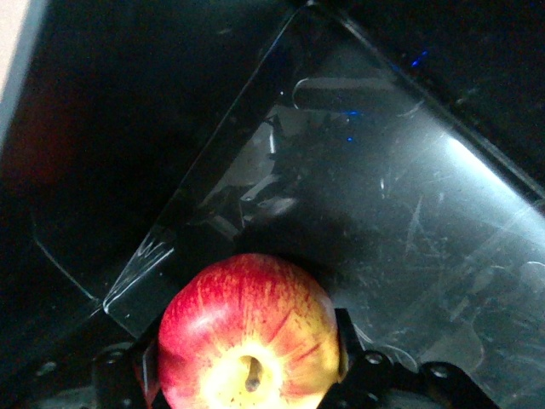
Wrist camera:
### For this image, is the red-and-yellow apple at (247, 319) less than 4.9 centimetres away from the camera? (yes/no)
no

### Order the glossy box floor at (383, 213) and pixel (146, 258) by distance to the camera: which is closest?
the glossy box floor at (383, 213)

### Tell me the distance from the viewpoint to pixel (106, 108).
about 8.5 centimetres

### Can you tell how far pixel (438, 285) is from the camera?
about 15.5 centimetres

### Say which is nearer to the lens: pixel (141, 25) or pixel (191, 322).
pixel (141, 25)

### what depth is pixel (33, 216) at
about 9.3 centimetres

